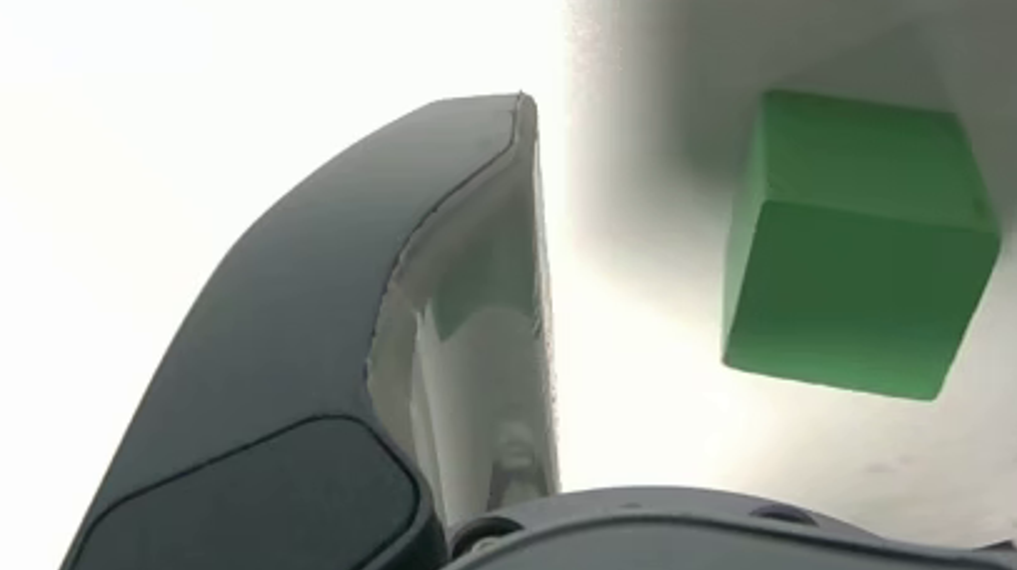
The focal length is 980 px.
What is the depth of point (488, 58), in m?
0.20
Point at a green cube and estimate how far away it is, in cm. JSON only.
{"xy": [858, 243], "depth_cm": 16.4}
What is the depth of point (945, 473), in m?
0.24
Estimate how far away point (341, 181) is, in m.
0.10
